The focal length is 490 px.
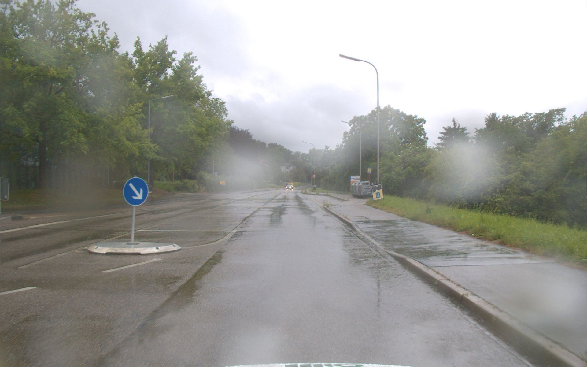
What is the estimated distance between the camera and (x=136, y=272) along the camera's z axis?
818cm

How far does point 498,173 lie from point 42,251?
24.7 m

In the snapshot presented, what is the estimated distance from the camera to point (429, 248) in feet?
34.7

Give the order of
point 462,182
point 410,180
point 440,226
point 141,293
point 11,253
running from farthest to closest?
point 410,180, point 462,182, point 440,226, point 11,253, point 141,293

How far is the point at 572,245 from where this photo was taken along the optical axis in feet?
28.5

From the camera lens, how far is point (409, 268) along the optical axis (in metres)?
8.64

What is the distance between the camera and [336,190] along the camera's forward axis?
76.7 meters

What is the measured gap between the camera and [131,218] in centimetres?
1928

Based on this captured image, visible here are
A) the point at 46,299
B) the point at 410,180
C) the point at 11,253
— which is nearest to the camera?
the point at 46,299

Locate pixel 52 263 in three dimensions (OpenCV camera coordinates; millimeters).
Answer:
(-4715, 1518, 9461)

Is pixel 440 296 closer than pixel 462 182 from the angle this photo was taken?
Yes

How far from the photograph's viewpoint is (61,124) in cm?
2632

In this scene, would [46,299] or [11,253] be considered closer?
[46,299]

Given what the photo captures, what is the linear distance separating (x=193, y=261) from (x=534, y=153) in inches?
1009

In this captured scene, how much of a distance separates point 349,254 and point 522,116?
64453 millimetres

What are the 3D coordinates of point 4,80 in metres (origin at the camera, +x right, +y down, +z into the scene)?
(-15.09, -4.91, 25.32)

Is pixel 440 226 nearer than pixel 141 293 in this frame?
No

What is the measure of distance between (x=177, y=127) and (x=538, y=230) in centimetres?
4225

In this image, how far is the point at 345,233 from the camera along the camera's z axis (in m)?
14.9

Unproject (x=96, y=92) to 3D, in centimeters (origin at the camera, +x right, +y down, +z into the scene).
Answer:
(-1477, -613, 3613)

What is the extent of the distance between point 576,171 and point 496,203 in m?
4.32

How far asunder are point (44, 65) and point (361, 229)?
62.7 feet

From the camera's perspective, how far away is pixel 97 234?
34.2 feet
